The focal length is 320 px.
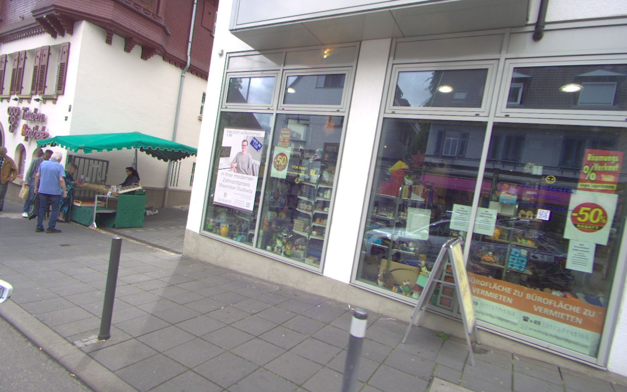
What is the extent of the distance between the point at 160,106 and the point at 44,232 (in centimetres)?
591

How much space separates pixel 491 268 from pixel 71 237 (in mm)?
9340

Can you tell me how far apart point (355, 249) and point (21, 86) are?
13847 mm

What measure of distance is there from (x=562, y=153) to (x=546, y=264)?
14127 millimetres

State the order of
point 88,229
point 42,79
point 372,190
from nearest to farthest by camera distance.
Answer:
point 372,190, point 88,229, point 42,79

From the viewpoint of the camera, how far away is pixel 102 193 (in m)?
8.73

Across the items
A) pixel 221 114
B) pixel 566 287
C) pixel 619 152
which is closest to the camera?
pixel 221 114

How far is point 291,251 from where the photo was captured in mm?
9235

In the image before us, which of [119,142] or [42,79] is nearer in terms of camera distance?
[119,142]

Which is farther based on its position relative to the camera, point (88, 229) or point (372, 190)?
point (88, 229)

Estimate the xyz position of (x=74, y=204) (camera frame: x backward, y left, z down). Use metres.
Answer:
(-8.66, 6.46, 0.00)

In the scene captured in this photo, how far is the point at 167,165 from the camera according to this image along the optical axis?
40.1ft

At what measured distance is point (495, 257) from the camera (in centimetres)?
710

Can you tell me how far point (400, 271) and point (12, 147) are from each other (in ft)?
46.6

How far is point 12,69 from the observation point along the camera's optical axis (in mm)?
12656

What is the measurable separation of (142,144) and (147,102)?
354 cm

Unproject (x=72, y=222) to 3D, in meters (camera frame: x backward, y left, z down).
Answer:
(-8.79, 6.60, 0.46)

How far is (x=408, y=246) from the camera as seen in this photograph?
26.2ft

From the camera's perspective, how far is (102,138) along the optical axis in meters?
8.32

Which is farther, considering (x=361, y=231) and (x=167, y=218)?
(x=167, y=218)

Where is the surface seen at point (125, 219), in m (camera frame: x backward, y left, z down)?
(-8.61, 5.05, 0.37)

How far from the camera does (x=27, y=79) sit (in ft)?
38.2

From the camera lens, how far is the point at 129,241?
7.40 metres
